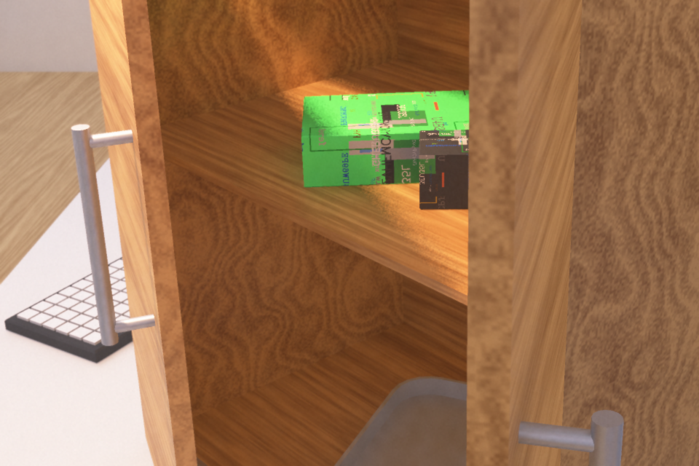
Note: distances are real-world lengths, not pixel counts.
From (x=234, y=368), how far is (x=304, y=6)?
1.063 ft

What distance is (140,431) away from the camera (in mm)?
1028

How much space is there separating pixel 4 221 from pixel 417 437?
97.20 inches

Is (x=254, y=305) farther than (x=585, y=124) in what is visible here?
Yes

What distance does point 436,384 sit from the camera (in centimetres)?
104.2

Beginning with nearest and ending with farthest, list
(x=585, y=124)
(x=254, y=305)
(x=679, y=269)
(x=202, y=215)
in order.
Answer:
(x=585, y=124) < (x=679, y=269) < (x=202, y=215) < (x=254, y=305)

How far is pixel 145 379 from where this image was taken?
3.013 ft

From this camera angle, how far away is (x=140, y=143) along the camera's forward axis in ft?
2.264

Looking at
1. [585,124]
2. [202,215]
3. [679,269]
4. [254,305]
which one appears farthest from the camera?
[254,305]

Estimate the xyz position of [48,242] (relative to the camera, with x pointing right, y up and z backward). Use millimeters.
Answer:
(-360, -11, -1399)

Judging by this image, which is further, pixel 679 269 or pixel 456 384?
pixel 456 384

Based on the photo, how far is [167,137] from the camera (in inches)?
35.14

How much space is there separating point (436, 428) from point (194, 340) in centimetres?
22.1

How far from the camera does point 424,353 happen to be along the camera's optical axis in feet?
3.672

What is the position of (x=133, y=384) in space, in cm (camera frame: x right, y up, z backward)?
(-20.3, -14.2, -110.0)

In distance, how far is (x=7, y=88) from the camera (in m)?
4.369

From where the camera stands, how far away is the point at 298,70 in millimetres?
992

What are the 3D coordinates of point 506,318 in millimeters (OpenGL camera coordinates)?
(49, -27, -366)

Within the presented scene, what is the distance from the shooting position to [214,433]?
3.312 ft

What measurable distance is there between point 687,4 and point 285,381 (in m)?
0.595

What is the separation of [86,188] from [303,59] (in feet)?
1.065

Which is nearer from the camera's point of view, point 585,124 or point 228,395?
point 585,124

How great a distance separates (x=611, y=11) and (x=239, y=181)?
327mm
